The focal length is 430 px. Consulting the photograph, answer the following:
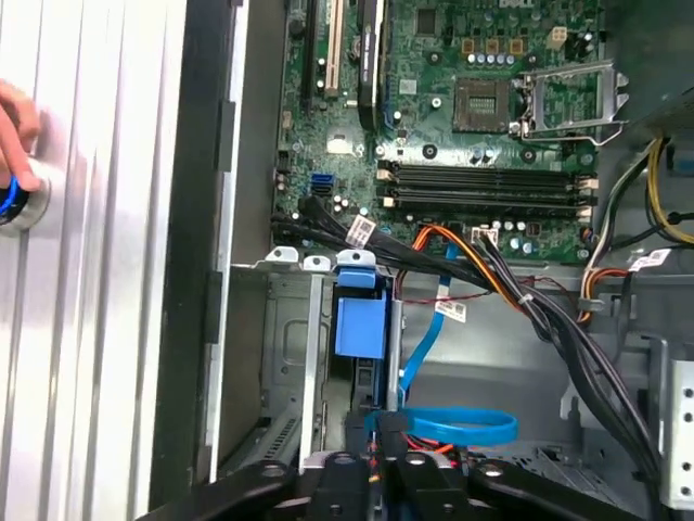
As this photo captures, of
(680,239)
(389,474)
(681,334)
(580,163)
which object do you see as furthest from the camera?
(580,163)

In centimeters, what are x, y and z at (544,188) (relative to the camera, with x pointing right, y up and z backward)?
(14.9, 5.7, -31.9)

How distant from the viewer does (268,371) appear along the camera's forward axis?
1.156 ft

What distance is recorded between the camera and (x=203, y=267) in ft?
0.606

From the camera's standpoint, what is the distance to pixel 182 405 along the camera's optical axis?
7.19 inches

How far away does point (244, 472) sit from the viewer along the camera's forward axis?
4.19 inches

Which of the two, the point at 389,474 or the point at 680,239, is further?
the point at 680,239

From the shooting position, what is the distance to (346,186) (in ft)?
1.110

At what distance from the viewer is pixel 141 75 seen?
1.245 ft

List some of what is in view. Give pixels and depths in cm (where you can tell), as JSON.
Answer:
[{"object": "ribbed table", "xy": [98, 326], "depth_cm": 37.2}, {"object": "round button", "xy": [12, 200]}, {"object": "flat blue data cable", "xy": [455, 422]}]

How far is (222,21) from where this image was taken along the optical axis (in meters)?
0.188

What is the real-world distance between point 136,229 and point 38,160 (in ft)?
0.377

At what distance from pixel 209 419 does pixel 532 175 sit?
276 mm

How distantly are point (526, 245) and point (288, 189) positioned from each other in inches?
7.32

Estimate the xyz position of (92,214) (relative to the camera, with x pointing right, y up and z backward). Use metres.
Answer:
(-0.223, 0.045, -0.378)

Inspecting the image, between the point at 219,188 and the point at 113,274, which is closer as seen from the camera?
the point at 219,188

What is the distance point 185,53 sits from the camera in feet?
0.618

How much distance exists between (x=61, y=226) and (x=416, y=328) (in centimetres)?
32.3
